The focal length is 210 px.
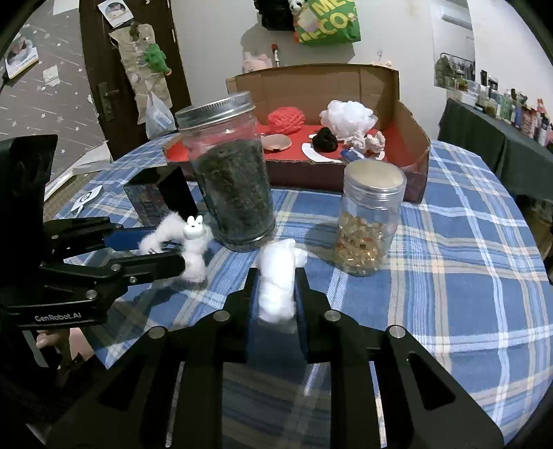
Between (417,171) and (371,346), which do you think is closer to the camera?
(371,346)

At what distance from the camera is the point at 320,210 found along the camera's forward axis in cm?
21.5

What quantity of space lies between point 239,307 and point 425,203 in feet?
0.737

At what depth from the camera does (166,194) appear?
7.60 inches

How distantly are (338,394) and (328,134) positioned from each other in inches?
12.72

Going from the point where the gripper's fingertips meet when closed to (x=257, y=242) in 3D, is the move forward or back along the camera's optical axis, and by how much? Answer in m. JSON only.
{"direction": "forward", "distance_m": 0.057}

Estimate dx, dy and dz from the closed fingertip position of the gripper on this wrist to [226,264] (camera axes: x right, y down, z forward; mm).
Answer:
(-43, 2, 51)

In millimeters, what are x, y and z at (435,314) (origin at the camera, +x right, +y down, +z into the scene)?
(114, 67, 109)

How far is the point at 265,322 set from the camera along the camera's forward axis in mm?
98

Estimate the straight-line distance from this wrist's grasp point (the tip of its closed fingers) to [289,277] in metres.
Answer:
0.024

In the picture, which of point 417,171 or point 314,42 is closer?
point 417,171

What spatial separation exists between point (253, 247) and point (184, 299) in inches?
2.99

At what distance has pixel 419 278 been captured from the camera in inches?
5.31

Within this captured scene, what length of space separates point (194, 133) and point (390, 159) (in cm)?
27.0

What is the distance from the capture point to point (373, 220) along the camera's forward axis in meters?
0.120

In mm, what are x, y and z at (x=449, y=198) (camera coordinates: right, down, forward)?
(214, -27, 196)

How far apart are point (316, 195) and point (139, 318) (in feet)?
0.715

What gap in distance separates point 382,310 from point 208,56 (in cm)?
172.3

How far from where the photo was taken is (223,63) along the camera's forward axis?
1.176m

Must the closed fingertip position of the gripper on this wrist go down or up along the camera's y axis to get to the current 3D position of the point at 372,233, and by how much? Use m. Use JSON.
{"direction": "up", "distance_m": 0.028}

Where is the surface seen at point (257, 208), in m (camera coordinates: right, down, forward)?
(-0.014, -0.009, 0.169)

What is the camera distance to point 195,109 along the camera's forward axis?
0.361 ft

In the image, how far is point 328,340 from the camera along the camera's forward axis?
68 mm

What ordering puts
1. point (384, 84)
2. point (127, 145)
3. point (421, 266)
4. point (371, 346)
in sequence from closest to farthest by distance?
point (371, 346), point (421, 266), point (384, 84), point (127, 145)

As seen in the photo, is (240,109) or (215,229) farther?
(215,229)

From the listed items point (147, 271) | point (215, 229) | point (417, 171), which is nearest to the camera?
point (147, 271)

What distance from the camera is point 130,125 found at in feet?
3.400
